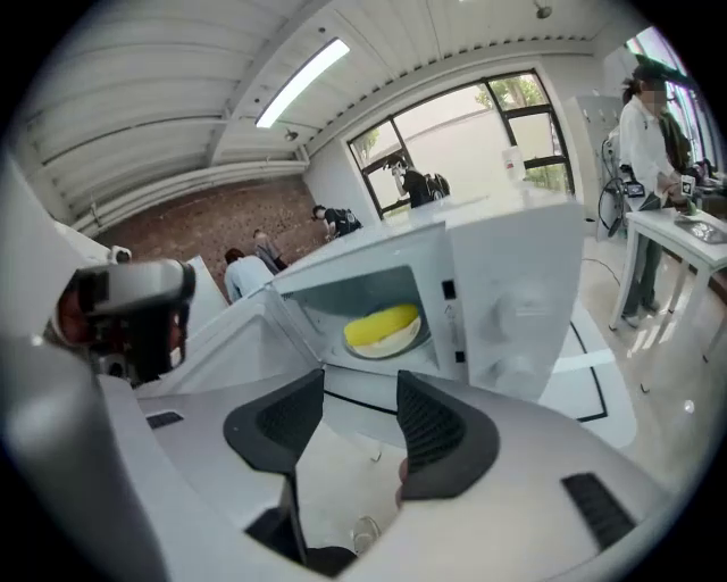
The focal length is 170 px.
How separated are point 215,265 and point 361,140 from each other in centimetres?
320.6

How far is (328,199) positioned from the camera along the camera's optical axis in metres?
3.289

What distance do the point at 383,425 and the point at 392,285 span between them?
0.325m

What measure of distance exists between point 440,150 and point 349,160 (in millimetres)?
1580

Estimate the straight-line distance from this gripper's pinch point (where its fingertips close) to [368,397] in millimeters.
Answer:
245

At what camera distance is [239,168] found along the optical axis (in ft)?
5.860

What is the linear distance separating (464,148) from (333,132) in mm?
2219

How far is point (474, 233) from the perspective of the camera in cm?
10.8

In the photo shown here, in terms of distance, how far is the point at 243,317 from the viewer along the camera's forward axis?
0.263m

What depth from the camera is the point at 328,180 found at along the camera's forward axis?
306.3 cm

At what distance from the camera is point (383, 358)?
30.6cm

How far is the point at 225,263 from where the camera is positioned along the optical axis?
195.6 centimetres

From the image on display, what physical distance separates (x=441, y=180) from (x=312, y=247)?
2411 millimetres

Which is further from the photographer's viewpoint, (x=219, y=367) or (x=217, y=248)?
(x=217, y=248)

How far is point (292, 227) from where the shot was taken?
9.416 feet

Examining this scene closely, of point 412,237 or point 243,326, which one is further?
point 243,326

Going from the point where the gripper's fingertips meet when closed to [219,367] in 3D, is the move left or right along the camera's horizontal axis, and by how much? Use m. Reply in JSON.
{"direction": "left", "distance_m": 0.228}

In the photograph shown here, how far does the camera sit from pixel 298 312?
0.348 metres

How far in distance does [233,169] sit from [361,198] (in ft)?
7.095

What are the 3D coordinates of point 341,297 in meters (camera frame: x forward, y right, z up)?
(0.452, -0.058, -0.026)

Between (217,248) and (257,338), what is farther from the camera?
(217,248)

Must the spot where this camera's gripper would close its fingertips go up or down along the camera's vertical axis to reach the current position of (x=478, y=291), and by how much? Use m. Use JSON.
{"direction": "up", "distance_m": 0.050}

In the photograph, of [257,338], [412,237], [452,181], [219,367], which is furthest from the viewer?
[452,181]

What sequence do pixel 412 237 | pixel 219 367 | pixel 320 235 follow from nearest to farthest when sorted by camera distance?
pixel 412 237
pixel 219 367
pixel 320 235

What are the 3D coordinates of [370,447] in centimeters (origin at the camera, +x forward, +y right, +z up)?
(22.7, 1.3, -26.7)

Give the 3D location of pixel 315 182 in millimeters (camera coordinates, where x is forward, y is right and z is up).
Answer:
(3185, -995, 2173)

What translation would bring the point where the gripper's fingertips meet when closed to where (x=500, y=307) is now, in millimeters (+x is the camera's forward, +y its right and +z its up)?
(13, 120, 36)
